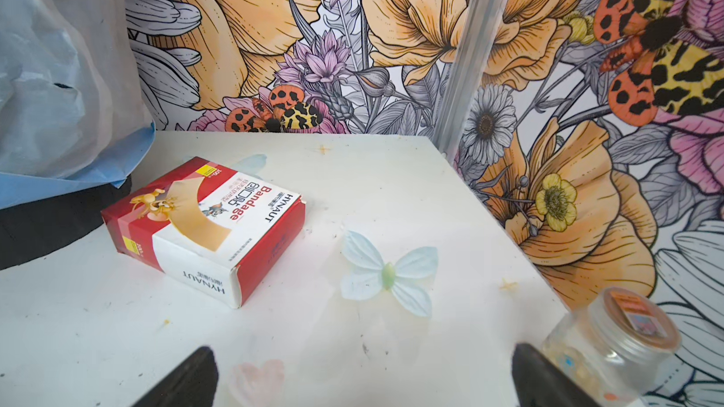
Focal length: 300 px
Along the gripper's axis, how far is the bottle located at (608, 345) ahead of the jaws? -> About 5.4 centimeters along the axis.
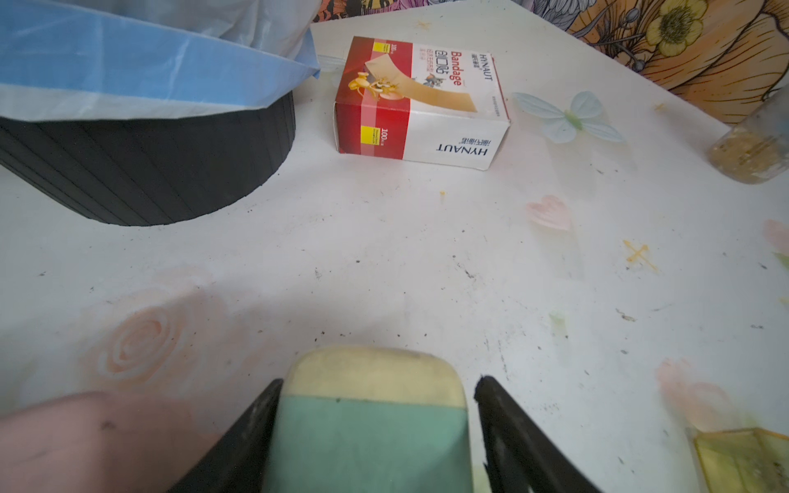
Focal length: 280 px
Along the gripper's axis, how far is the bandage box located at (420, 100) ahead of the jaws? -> About 17.4 centimeters along the axis.
